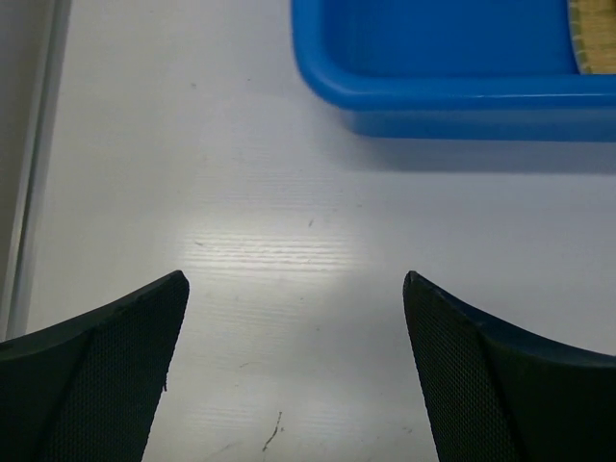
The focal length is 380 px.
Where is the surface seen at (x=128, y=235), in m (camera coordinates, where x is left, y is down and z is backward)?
(0.184, 0.001, -0.385)

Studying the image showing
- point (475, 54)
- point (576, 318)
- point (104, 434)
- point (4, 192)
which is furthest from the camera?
point (4, 192)

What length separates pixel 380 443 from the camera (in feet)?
1.127

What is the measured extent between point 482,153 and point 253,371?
30.6 cm

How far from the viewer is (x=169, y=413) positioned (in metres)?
0.361

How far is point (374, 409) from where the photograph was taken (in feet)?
1.139

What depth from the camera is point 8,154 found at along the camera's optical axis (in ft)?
1.418

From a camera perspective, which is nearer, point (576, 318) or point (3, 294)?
point (576, 318)

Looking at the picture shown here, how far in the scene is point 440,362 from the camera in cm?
10.6

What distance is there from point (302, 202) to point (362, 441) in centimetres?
23.0

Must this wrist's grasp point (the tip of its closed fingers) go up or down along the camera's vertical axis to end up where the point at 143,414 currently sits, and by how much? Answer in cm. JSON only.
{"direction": "down", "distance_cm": 3.6}

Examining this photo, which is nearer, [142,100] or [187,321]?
[187,321]

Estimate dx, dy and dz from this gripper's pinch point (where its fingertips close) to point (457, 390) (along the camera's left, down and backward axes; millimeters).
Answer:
(-43, 22, 56)

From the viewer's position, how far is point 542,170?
0.361m

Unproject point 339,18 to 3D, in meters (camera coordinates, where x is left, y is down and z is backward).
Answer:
(-0.029, -0.197, -0.342)

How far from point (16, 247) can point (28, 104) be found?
17.1cm

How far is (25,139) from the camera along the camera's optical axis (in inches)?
16.97

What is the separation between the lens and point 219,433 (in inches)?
13.98

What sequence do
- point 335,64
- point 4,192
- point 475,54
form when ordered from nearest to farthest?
point 335,64
point 475,54
point 4,192

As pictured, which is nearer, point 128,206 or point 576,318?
point 576,318

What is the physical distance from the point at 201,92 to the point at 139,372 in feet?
1.158

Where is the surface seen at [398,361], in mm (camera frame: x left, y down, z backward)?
(-85, 118, -350)

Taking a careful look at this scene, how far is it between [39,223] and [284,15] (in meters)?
0.342

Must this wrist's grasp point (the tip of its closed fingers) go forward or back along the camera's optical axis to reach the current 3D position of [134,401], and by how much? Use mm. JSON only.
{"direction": "back", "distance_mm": 46}

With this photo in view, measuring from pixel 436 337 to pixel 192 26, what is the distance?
16.78 inches

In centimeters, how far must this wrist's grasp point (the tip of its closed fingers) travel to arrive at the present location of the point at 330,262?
21.9

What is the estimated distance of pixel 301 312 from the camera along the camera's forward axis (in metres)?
0.363
